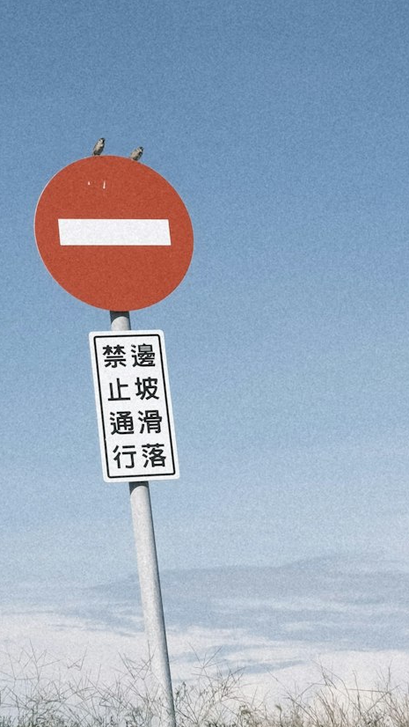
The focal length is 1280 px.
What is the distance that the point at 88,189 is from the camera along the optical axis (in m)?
8.77

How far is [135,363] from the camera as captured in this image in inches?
337

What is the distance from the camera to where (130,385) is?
850 centimetres

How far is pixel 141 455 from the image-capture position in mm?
8473

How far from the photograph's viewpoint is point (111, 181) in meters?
8.85

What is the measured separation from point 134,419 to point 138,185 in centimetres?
168

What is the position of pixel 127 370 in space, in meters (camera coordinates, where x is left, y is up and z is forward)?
(0.52, -0.05, 8.52)

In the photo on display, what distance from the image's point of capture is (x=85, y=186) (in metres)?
8.76

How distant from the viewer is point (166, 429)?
8.57 metres

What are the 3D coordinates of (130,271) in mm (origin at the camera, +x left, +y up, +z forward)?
(513, 636, 8776)

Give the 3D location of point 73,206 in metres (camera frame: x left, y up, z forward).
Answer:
(0.90, 1.08, 8.70)

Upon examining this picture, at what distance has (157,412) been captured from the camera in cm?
856

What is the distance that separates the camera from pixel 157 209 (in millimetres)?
8966
